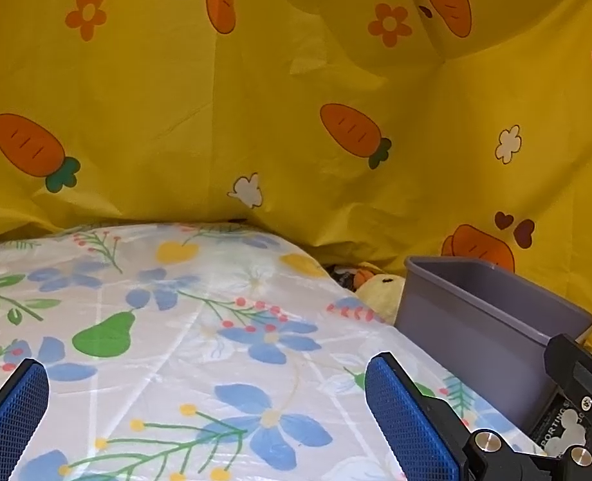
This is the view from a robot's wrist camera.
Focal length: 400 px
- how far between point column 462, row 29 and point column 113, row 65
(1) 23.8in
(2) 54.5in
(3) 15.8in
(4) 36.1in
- (1) 23.8in
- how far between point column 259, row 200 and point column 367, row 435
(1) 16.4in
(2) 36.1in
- (1) 16.4in
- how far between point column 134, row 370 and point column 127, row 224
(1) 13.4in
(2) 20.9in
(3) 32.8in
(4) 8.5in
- (1) 13.4in
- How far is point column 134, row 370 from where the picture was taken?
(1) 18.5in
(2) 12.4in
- (2) 12.4in
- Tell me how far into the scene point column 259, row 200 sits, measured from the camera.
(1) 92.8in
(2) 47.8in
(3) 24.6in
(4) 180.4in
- (3) 24.6in
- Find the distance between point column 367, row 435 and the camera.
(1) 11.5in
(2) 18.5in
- (1) 11.5in
